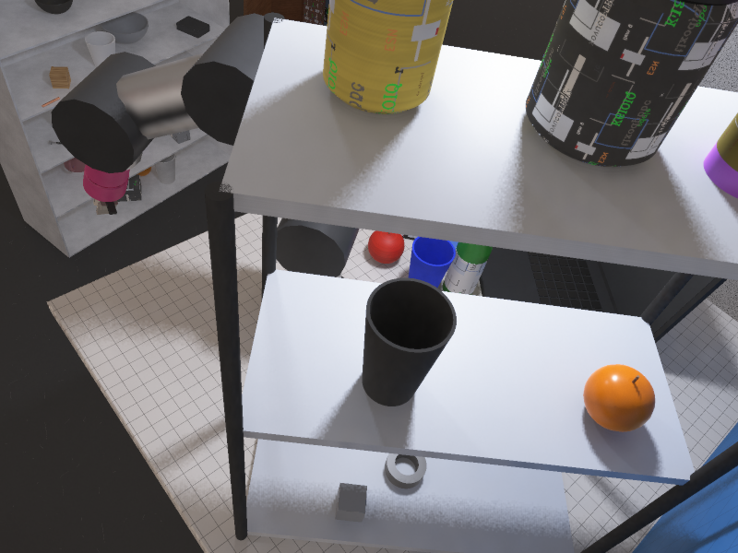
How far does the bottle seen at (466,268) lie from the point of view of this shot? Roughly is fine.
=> approximately 972 millimetres
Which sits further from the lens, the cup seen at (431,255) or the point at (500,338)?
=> the cup seen at (431,255)
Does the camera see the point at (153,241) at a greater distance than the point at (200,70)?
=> yep
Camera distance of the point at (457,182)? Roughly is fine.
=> approximately 342 millimetres
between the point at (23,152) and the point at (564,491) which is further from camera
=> the point at (23,152)
